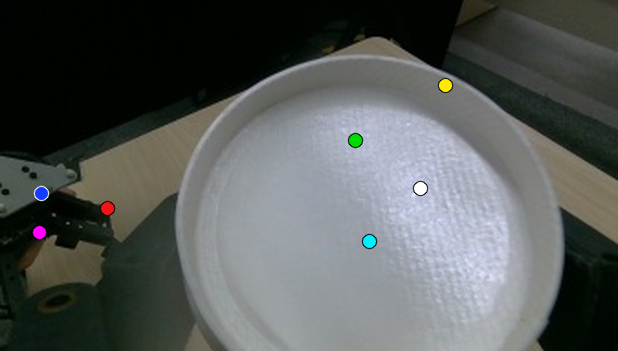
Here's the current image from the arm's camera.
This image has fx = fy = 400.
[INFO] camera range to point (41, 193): 29.7 cm
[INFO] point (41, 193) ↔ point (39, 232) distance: 4.5 cm
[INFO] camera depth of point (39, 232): 32.2 cm
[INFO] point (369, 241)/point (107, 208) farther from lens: point (107, 208)
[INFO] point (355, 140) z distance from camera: 8.2 cm
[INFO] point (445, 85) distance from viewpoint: 8.1 cm
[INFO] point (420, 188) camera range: 7.8 cm
